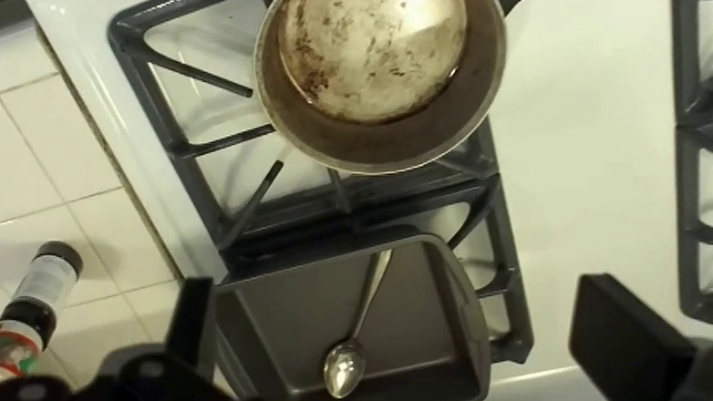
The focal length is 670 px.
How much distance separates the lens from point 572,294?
698 mm

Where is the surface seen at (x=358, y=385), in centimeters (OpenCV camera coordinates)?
(0.1, 19.3, 69.9)

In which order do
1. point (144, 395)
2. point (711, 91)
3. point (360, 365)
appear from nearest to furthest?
point (144, 395), point (711, 91), point (360, 365)

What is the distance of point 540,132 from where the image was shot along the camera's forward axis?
591mm

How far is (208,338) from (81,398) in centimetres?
3.1

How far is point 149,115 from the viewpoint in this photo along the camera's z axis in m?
0.54

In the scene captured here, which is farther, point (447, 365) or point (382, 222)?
point (447, 365)

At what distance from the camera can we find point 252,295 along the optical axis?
2.073ft

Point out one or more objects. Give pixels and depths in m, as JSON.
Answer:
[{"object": "dark baking pan", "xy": [414, 313], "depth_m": 0.659}, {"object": "bottle", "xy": [5, 350], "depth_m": 0.476}, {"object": "black grate", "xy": [185, 152], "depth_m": 0.552}, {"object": "spoon", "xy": [344, 370], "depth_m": 0.663}, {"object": "pot", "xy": [359, 145], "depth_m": 0.506}]

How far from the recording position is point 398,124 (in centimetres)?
52.2

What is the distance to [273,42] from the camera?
460 mm

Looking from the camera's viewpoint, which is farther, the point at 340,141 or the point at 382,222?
the point at 382,222

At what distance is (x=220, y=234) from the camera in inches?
23.72

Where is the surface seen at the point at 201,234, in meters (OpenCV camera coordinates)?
(-0.145, 0.032, 0.609)

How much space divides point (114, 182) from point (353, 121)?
0.718 ft

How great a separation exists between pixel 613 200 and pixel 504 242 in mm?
103

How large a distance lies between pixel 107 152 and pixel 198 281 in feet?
1.49

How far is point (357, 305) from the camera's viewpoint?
2.131 ft
